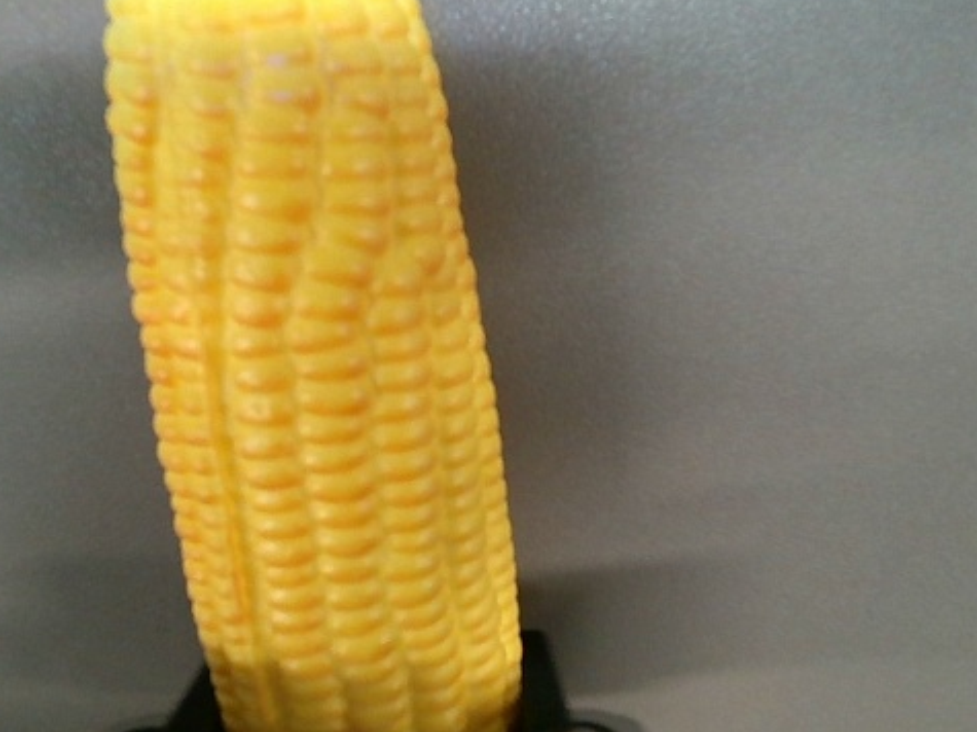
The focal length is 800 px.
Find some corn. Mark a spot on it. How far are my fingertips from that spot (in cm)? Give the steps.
Where the fingertips would meet: at (384, 665), depth ≈ 16.4 cm
Corn: at (317, 393), depth ≈ 9.4 cm
Forward = object depth - fingertip depth = 9.4 - 16.4 = -7.0 cm
Right of the fingertips ≈ -0.3 cm
Down from the fingertips ≈ -5.8 cm
Straight-line distance = sqrt(forward^2 + right^2 + down^2) = sqrt((-7.0)^2 + (-0.3)^2 + (-5.8)^2) = 9.1 cm
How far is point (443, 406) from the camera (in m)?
0.10
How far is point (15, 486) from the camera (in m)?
0.14
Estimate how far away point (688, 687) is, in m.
0.16
